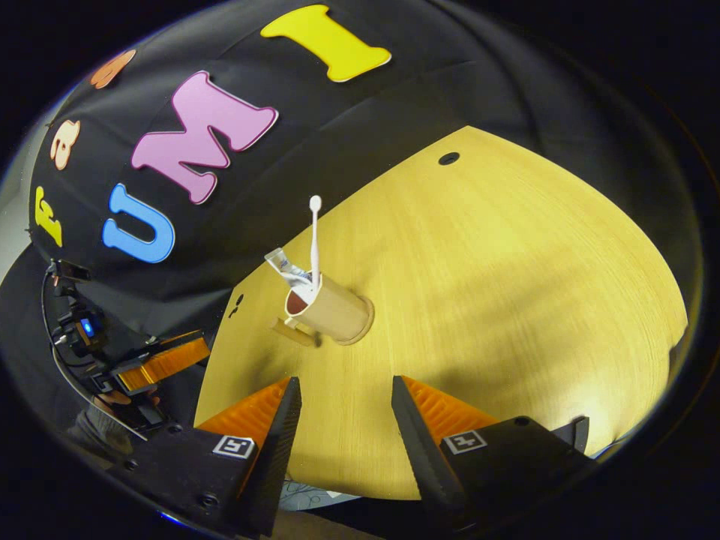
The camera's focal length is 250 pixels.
**Determine whether the cup @ (x=334, y=311) is positioned farther from the camera than the spot at pixel (x=271, y=205).**
no

**So how much further back is the spot at pixel (x=458, y=172) than the spot at pixel (x=456, y=404), then, in cm?**
31.6 cm

**Check whether the distance from the camera to the spot at pixel (x=497, y=198) exceeds 70 cm.**
no

**distance from camera to the spot at pixel (x=378, y=399), in cm?**
25.5 cm

**Checking: how far is the spot at pixel (x=458, y=172) from the spot at pixel (x=497, y=198), in cm?**
14.0 cm

**what depth is the spot at pixel (x=247, y=253) at
In cm, please.**
79.0 cm

